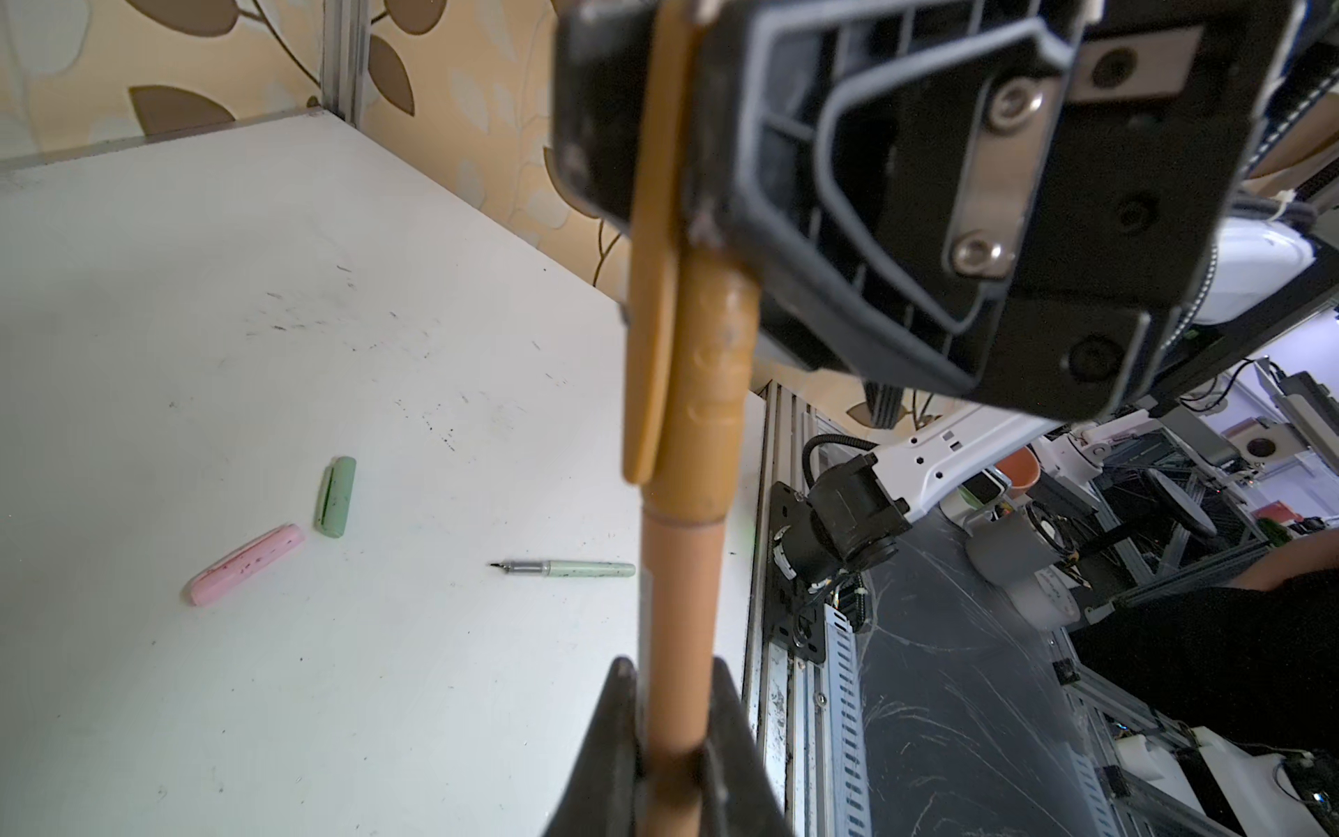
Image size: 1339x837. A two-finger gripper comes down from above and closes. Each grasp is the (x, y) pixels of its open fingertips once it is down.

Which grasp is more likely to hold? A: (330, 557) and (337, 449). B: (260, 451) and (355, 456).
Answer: A

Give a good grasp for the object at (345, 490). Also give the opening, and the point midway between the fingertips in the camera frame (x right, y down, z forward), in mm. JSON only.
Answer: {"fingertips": [[305, 498], [369, 501]], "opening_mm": 38, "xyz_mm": [-238, 55, 336]}

